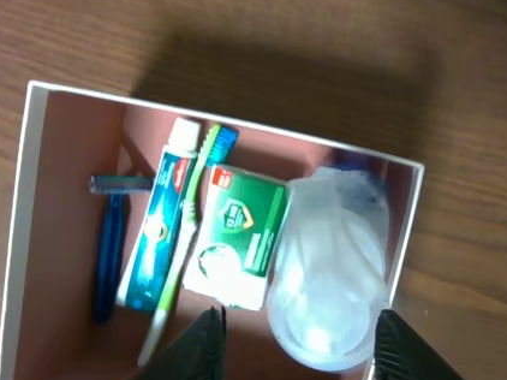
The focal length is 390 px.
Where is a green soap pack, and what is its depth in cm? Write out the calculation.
Pixel: (245, 207)
Opposite edges: (220, 300), (253, 174)
Apparent span = sqrt((253 - 220)^2 + (300 - 174)^2) = 130 px
Real span ≈ 8.7 cm
Depth = focal length * real span / apparent span = 390 * 8.7 / 130 = 26.1 cm
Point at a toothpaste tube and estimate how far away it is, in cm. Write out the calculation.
Pixel: (147, 269)
Opposite edges: (134, 308), (194, 123)
Apparent span = sqrt((194 - 134)^2 + (308 - 123)^2) = 194 px
Real span ≈ 14.1 cm
Depth = focal length * real span / apparent span = 390 * 14.1 / 194 = 28.3 cm
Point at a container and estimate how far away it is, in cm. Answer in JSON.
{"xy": [95, 132], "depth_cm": 24.3}
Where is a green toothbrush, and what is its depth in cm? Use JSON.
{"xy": [219, 143], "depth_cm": 26.2}
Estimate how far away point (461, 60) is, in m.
0.254
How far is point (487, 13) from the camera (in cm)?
24.9
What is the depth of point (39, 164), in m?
0.200
